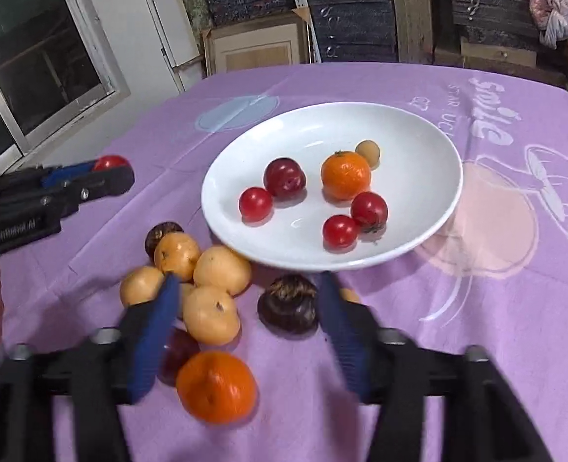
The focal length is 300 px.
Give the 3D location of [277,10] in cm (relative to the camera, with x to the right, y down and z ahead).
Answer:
(-0.1, -109.7, 122.5)

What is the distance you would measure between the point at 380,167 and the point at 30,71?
1.51 metres

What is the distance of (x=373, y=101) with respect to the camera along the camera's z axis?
436mm

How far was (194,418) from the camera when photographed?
0.17 metres

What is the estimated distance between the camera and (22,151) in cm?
94.2

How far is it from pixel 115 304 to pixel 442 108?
0.49 metres

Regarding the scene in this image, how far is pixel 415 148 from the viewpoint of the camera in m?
0.30

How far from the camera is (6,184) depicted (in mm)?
144

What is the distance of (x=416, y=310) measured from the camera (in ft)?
0.66

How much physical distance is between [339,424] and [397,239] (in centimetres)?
14.3

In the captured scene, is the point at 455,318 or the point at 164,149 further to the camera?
the point at 164,149

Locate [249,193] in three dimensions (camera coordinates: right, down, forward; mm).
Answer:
(-31, -34, 274)

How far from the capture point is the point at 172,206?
34.8 cm

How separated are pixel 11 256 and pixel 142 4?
4.643 feet

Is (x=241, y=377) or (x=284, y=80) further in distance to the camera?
(x=284, y=80)

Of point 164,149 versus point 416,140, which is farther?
point 164,149

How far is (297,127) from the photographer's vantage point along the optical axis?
37.2 cm

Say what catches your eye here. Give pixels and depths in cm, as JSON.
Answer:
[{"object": "plate", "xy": [425, 135], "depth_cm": 29.2}, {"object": "large orange", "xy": [216, 387], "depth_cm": 13.7}, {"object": "dark brown fruit", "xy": [286, 305], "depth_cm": 20.4}]
